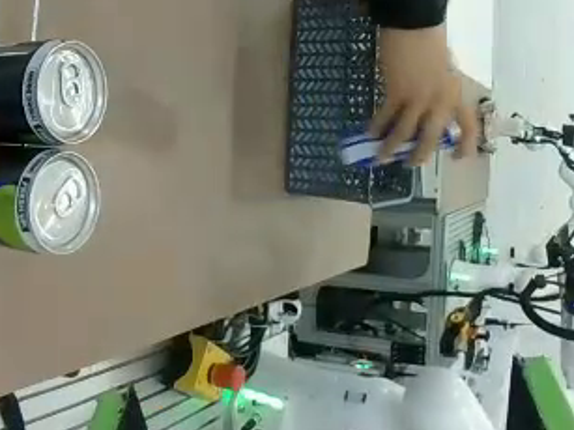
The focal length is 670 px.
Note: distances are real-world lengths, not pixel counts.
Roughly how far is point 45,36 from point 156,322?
1.017 ft

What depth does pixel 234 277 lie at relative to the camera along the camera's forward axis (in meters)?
0.82

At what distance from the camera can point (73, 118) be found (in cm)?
34.4

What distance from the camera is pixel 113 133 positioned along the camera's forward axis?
59.2cm

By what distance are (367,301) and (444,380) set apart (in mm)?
2301

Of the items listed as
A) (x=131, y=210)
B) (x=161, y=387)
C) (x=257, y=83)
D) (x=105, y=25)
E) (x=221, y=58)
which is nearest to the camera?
(x=105, y=25)

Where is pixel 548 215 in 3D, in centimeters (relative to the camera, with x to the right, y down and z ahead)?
(184.5, 1.1, 452.6)

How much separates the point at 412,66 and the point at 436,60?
0.03m

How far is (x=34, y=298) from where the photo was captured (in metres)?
0.52

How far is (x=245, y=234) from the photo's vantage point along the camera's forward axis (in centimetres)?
83.9

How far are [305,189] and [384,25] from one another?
0.970 ft

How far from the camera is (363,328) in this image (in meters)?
3.25

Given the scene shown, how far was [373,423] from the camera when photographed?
1024 millimetres

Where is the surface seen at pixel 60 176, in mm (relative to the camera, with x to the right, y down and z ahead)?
(-119, -20, 342)

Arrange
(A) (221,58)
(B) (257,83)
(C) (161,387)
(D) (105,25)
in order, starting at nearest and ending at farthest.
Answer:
1. (D) (105,25)
2. (A) (221,58)
3. (B) (257,83)
4. (C) (161,387)

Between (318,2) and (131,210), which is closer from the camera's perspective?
(131,210)

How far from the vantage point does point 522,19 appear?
466.4 centimetres

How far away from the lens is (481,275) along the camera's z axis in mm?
2939

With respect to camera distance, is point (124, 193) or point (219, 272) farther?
point (219, 272)

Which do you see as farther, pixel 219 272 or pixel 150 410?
pixel 150 410

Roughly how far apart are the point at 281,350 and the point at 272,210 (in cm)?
41.0

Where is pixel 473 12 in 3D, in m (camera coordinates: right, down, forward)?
(0.891, -0.970, 3.049)

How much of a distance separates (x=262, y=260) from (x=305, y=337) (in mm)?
2384
